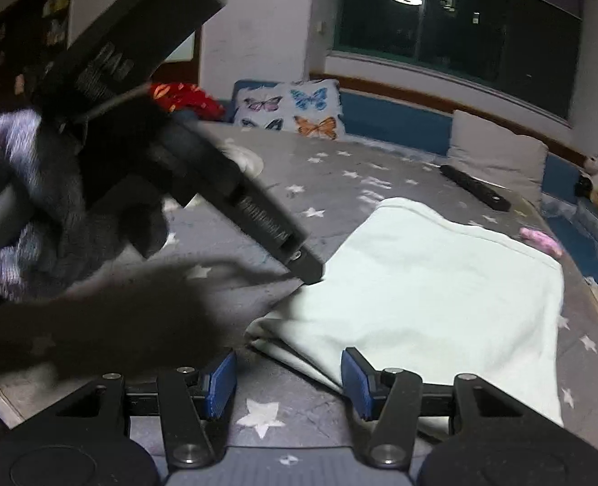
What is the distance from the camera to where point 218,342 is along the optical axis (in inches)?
7.18

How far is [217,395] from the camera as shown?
0.094 m

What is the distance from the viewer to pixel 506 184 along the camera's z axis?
1529 mm

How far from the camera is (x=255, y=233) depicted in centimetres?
13.9

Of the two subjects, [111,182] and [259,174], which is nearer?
[111,182]

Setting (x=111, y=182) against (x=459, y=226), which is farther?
(x=459, y=226)

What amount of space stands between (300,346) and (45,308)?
0.574ft

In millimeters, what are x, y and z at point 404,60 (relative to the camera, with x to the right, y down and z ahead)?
(834, -1465, 2309)

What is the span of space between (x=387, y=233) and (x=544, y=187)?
1.902 meters

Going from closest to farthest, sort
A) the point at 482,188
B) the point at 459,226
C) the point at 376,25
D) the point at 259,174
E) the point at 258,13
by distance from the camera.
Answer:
the point at 459,226, the point at 259,174, the point at 482,188, the point at 258,13, the point at 376,25

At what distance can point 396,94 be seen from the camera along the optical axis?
2120mm

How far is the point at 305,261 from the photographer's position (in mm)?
159

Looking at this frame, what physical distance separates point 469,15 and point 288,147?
2.547 metres

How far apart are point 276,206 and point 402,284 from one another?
0.118 meters

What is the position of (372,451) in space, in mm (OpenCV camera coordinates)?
(14, 39, 53)

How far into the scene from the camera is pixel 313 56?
6.922ft

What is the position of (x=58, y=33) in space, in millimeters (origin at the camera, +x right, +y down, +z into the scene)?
(-2483, -2313, 2365)

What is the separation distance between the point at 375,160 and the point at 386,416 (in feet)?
1.825

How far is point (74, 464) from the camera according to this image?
4.0 centimetres

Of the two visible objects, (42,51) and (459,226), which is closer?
(459,226)

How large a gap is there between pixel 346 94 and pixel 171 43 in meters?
1.941

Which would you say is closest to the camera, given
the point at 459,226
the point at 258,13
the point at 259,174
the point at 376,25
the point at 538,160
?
the point at 459,226

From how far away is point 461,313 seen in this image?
0.180m
